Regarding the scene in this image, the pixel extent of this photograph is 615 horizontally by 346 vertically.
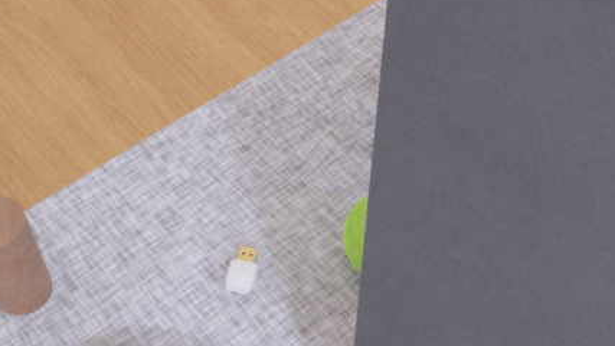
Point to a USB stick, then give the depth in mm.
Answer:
(242, 271), 670 mm

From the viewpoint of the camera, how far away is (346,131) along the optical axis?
75.0cm

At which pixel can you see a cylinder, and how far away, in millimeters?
[6, 254], 601 millimeters

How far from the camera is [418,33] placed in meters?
0.281

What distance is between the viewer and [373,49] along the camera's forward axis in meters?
0.799

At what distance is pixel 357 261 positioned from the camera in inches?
25.42

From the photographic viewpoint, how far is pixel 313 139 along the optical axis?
746 millimetres

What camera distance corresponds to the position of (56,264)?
682 millimetres

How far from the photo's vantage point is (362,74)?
30.84 inches
